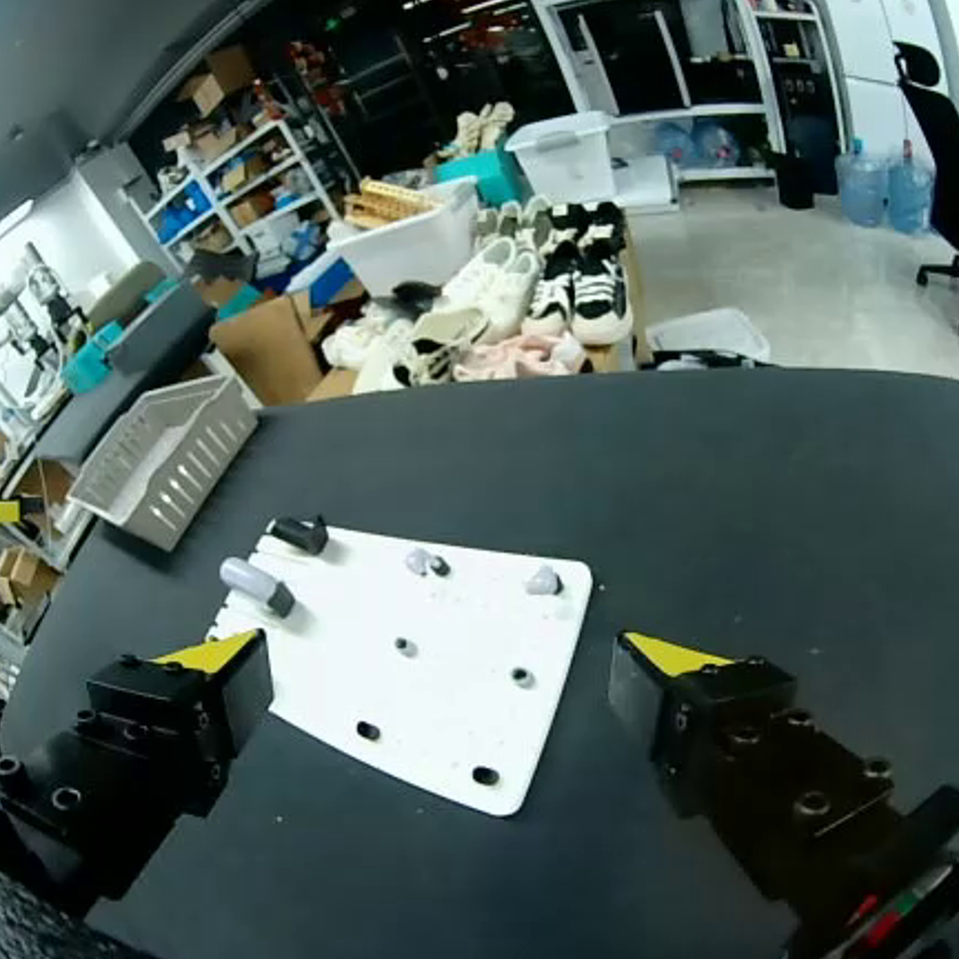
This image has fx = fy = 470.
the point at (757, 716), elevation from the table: 16 centimeters
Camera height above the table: 26 centimeters
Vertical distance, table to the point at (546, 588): 2 centimeters
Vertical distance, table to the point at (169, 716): 21 centimeters
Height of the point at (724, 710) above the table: 17 centimeters
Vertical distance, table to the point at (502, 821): 0 centimeters
